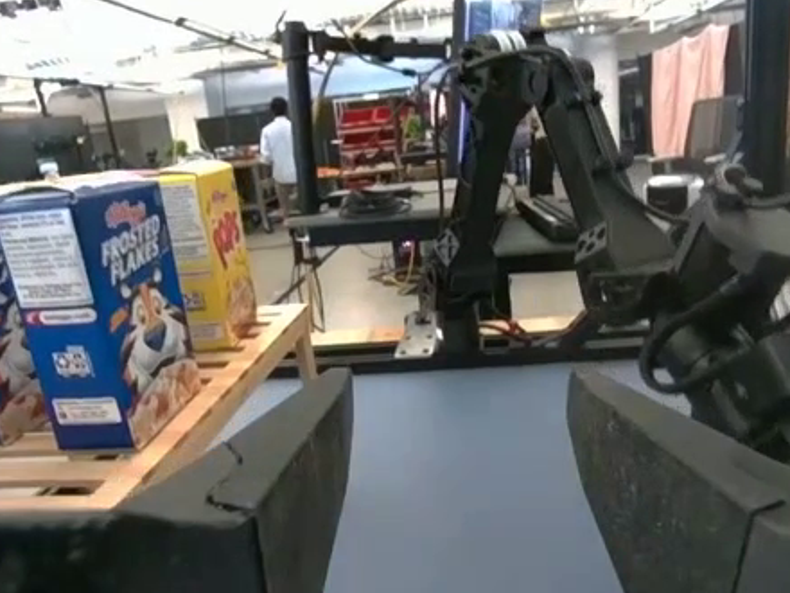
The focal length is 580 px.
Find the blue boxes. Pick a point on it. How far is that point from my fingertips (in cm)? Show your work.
Where the fingertips would meet: at (462, 393), depth ≈ 11.0 cm
Blue boxes: at (99, 304), depth ≈ 25.4 cm
Ahead = object depth - fingertip depth = 25.4 - 11.0 = 14.4 cm
Right of the fingertips ≈ -14.6 cm
Down from the fingertips ≈ -1.3 cm
Total distance = √(ahead² + right² + down²) = √(14.4² + (-14.6)² + (-1.3)²) = 20.5 cm
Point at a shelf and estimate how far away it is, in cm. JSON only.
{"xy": [189, 433], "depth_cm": 29.4}
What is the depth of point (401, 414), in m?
0.647
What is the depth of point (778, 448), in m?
0.333
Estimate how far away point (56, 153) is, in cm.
407.8
